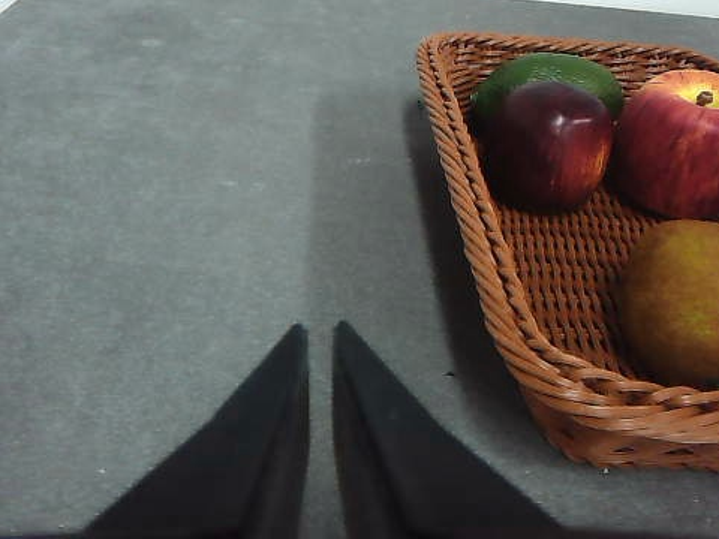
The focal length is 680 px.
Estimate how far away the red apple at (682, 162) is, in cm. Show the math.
Physical span ≈ 7.8 cm
Opposite edges: (662, 213), (718, 74)
Span in pixels = √((718 − 662)² + (213 − 74)²) = 150 px
Distance = focal length × physical span / span in pixels = 680 × 7.8 / 150 = 35.4 cm
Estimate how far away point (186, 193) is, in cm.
36.5
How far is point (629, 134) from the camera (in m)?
0.353
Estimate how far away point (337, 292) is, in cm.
30.8
